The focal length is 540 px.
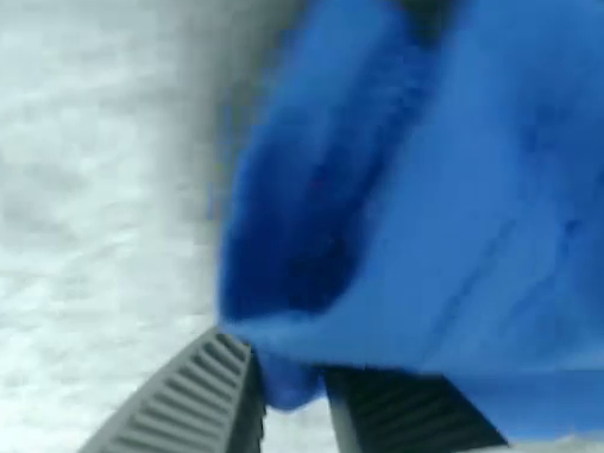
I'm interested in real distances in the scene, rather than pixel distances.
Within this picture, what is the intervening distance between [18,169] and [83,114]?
0.017 m

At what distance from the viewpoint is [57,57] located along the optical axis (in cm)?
8.3

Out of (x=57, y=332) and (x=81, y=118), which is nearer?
(x=81, y=118)

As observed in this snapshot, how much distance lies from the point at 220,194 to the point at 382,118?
0.113 ft

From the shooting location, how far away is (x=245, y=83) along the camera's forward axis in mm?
87

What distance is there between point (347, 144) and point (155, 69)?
32mm

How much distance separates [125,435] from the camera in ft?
0.277

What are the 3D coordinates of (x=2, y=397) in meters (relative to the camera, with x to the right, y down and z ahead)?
(-0.078, 0.045, 0.144)

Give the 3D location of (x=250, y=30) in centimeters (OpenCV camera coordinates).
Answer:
(-0.8, -2.9, 8.1)

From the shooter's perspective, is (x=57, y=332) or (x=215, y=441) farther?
(x=57, y=332)

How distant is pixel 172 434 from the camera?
0.279ft

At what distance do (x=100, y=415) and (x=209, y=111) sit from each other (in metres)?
0.104

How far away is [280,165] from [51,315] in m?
0.069

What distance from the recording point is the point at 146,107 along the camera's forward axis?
3.50 inches

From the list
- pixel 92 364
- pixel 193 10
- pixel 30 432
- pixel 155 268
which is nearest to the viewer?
pixel 193 10

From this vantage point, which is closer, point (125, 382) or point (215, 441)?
point (215, 441)

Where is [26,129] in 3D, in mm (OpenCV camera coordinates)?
(-45, -16, 91)

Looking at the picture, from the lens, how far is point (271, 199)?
3.68 inches

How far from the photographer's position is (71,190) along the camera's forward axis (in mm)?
100

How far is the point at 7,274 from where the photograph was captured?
113 millimetres

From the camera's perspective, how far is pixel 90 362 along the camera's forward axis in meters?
0.136

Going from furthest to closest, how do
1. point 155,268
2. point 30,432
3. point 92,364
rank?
point 30,432 → point 92,364 → point 155,268

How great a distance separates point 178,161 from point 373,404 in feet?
0.181
